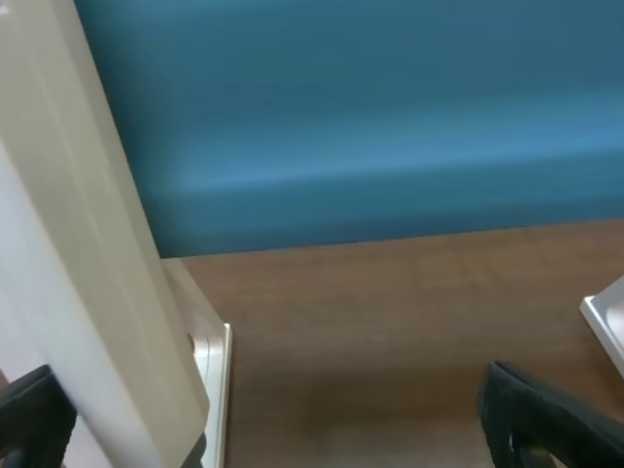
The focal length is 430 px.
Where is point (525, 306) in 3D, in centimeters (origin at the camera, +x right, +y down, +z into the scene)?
(16.1, 5.5, 33.5)

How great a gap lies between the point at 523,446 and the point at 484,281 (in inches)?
11.30

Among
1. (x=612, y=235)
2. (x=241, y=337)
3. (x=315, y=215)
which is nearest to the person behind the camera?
(x=315, y=215)

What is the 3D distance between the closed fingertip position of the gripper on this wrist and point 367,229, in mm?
40

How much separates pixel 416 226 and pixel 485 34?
4.4 centimetres

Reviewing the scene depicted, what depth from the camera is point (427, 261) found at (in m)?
0.37

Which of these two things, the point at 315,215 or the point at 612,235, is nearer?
the point at 315,215

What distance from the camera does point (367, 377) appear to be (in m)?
0.30

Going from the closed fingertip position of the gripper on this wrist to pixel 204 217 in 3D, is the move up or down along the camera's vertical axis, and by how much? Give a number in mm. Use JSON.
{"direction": "up", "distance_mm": 35}

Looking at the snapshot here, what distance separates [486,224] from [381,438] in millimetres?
211

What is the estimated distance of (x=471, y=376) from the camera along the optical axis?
0.30 m

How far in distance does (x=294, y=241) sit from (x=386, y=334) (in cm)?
23.7

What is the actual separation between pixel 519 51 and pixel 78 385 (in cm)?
11.5

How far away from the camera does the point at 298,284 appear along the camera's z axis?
36.7 centimetres

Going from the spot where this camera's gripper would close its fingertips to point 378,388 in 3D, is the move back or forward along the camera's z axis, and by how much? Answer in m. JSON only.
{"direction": "forward", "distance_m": 0.198}

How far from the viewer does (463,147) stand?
0.10 m

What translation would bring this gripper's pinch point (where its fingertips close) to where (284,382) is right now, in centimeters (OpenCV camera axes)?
(-1.2, 7.6, 20.5)

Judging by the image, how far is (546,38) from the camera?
0.289ft

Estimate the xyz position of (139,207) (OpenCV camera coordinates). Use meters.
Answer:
(-0.040, -0.006, 0.095)

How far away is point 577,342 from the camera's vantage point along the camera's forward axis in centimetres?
31.1

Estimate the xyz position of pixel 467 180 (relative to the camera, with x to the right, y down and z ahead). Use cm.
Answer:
(3.5, -1.2, 10.1)

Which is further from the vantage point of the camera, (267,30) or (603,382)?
(603,382)

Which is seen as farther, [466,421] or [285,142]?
[466,421]

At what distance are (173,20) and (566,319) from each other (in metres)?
0.34

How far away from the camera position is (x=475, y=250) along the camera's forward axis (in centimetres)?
37.9

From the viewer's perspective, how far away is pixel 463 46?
0.288ft

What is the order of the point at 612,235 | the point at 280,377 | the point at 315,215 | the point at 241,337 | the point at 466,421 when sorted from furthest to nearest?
the point at 612,235
the point at 241,337
the point at 280,377
the point at 466,421
the point at 315,215
